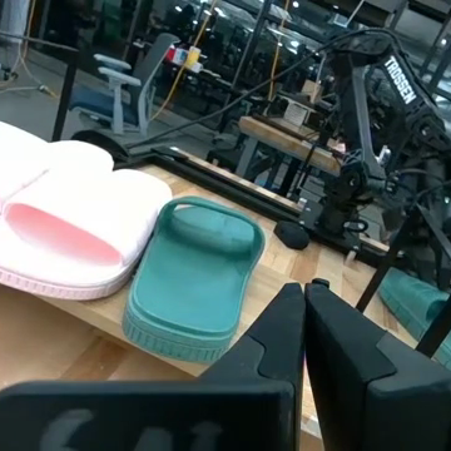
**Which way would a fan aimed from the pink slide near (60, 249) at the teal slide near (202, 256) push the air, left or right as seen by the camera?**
right

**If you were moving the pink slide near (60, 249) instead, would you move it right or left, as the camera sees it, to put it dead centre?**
right

